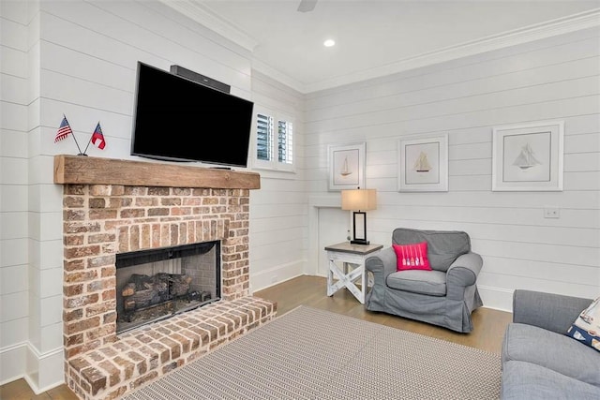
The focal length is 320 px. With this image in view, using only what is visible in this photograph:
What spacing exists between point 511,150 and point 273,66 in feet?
9.73

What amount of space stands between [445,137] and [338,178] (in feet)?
4.93

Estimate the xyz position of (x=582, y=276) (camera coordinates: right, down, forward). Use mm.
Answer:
(2737, 744, 3098)

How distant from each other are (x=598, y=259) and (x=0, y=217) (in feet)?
16.2

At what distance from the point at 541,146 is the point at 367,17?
2176mm

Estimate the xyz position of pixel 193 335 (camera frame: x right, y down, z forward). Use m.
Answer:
(-0.81, 1.03, 2.43)

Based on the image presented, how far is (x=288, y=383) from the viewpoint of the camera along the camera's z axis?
6.95 feet

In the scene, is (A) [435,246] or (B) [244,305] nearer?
(B) [244,305]

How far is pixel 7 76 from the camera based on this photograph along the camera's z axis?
2158 mm

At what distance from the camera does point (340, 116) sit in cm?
464

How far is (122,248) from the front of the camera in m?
2.37

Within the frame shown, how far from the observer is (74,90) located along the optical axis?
7.28ft

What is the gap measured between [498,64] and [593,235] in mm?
1980

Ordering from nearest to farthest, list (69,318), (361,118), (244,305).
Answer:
1. (69,318)
2. (244,305)
3. (361,118)

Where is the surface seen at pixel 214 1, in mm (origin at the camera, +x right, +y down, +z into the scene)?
(-755, -1750, 2816)

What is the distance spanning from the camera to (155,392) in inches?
79.5

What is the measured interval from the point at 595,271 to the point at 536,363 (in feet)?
7.30

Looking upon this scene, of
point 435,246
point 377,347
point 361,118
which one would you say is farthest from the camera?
point 361,118

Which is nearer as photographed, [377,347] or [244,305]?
[377,347]

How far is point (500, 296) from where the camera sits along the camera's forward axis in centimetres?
348

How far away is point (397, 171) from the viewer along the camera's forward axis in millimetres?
4133

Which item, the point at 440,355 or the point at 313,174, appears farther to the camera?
the point at 313,174

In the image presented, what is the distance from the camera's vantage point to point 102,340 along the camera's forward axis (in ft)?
7.38
